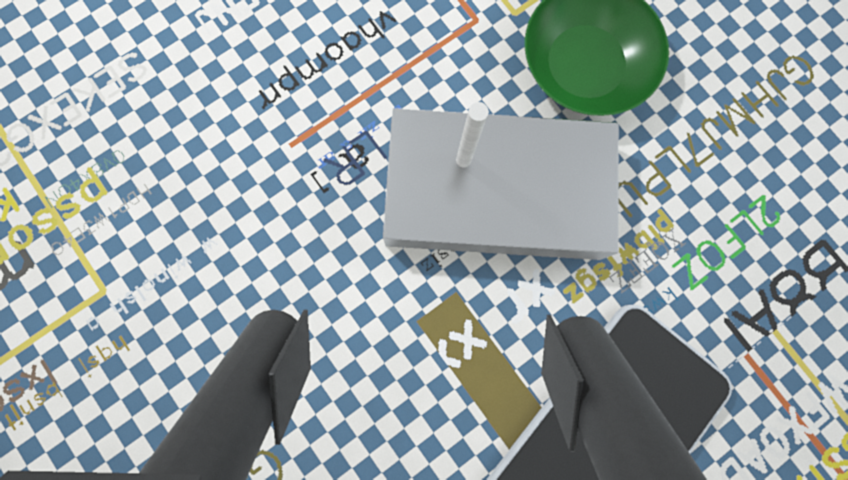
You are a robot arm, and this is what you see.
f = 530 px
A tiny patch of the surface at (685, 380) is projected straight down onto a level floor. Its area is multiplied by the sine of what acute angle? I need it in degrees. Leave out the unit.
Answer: 90
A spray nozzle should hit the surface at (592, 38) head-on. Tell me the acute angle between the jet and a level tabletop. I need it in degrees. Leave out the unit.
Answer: 90
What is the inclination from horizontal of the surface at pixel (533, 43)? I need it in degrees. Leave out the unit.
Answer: 46
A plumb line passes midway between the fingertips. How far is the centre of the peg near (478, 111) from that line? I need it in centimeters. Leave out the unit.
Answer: 9.1
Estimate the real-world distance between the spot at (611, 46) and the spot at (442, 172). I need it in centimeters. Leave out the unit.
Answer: 13.3
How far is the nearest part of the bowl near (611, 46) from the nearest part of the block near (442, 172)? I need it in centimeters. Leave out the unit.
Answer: 0.6
